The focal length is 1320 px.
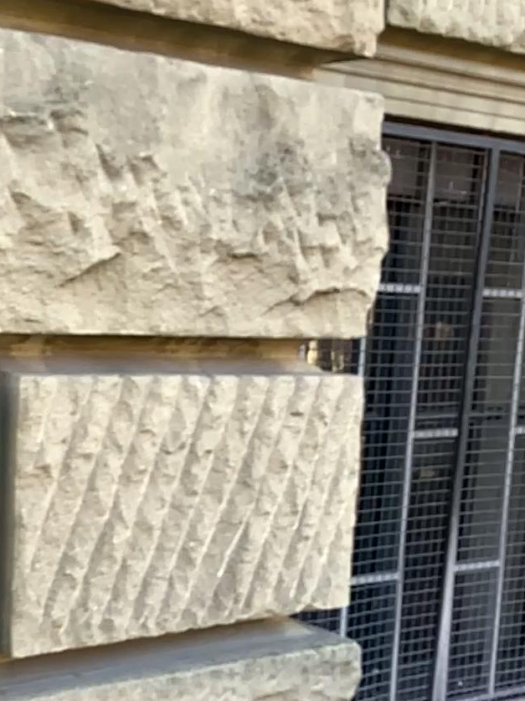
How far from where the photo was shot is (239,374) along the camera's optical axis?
228 centimetres

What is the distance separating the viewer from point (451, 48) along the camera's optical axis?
122 inches

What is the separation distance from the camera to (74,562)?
6.89 ft

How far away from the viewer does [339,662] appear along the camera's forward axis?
2452 mm

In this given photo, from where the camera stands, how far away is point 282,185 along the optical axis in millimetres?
2264

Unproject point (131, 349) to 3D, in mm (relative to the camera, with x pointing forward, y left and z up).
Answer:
(2159, 214, 2)

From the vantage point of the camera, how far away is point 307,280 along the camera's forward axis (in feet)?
7.64

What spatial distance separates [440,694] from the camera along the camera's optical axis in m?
3.50

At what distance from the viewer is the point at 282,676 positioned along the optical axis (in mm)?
2346

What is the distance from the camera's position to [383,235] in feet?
10.1

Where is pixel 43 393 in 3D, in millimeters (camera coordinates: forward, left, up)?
(2043, 341, -66)
